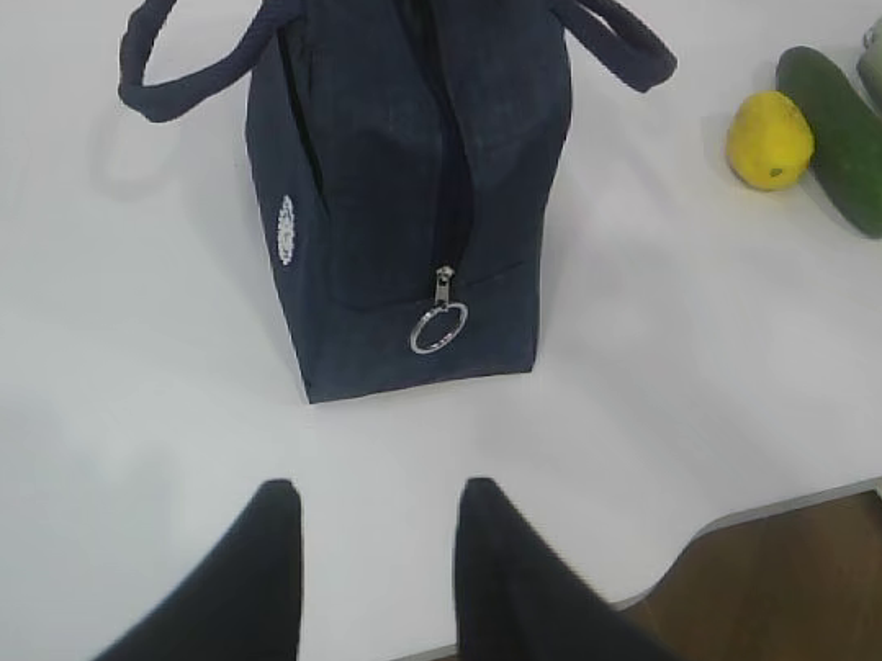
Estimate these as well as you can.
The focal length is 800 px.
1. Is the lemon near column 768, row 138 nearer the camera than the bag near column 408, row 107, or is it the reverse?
Pretty sure it's the bag.
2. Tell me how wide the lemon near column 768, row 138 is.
Around 5.1 centimeters, I'd say.
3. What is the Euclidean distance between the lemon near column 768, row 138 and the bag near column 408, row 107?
Roughly 29.3 centimeters.
